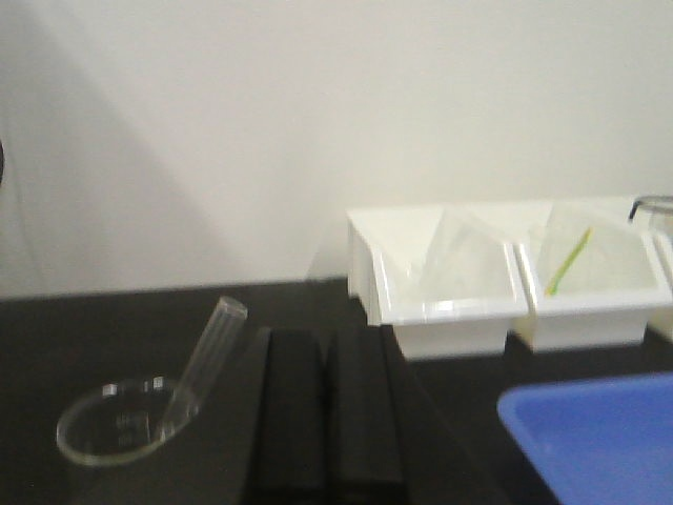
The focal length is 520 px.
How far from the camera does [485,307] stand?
530mm

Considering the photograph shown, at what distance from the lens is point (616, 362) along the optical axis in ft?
1.779

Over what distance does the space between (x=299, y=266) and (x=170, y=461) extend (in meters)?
0.726

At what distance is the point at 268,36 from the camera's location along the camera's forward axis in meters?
0.705

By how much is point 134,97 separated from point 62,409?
16.15 inches

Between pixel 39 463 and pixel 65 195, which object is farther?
pixel 65 195

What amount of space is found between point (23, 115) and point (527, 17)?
702 mm

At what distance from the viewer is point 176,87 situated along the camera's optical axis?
0.708 m

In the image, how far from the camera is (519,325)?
1.918ft

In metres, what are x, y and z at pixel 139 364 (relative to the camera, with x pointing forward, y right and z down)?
(0.560, -0.197, 0.142)

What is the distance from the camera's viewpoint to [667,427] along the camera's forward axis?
43.4 centimetres

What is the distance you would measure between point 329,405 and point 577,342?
22.20 inches

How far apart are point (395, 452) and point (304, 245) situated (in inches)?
28.10

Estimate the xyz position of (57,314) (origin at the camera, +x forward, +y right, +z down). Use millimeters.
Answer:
(695, -353, 108)

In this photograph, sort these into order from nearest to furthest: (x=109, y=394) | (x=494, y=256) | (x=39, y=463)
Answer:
(x=109, y=394)
(x=39, y=463)
(x=494, y=256)

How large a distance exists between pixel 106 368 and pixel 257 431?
21.17 inches

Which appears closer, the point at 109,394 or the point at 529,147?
the point at 109,394

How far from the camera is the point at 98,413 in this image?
33.2 cm

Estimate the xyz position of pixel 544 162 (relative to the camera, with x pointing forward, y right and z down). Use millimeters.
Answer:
(802, 339, -107)

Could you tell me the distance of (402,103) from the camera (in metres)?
0.750

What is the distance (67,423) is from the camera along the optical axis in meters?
0.310

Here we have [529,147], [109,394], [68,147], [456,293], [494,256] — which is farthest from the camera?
[529,147]

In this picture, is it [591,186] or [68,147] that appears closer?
[68,147]
